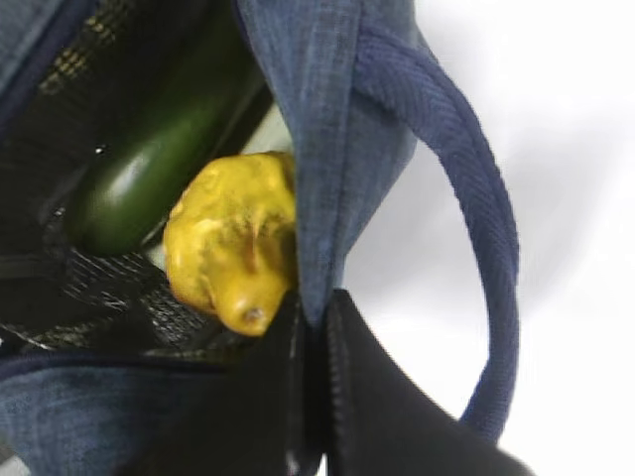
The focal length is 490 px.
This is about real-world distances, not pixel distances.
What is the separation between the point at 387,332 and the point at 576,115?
16.4cm

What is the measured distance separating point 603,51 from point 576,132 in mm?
52

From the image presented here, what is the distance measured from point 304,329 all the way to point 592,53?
274 mm

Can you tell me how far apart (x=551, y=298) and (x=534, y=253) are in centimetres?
2.6

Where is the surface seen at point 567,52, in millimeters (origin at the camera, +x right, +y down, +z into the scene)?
(145, -98, 288)

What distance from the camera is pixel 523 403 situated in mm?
258

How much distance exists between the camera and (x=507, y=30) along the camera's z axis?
0.298 metres

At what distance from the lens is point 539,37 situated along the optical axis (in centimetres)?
29.3

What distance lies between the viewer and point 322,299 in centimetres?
10.7

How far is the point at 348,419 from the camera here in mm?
68

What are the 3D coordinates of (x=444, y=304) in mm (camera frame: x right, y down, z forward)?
(70, 48, 273)

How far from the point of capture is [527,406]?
0.846 feet

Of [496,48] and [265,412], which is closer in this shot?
[265,412]

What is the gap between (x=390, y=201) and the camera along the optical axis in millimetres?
291

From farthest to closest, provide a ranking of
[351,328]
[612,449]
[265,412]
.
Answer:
[612,449] > [351,328] > [265,412]

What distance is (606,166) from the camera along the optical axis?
0.892 ft
